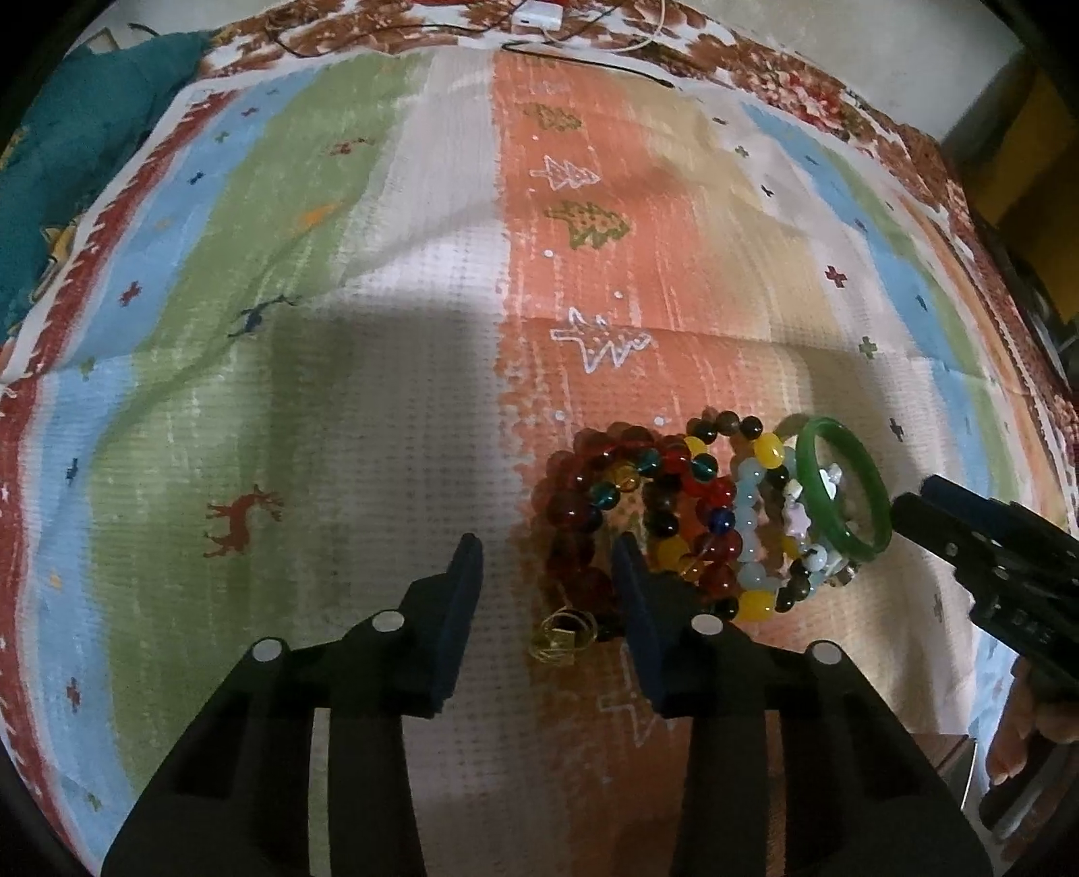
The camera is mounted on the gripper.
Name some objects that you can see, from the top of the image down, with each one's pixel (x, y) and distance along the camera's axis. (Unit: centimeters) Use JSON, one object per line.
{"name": "green jade bangle", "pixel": [823, 513], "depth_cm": 13.5}
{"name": "beaded bracelet", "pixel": [701, 525], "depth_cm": 13.4}

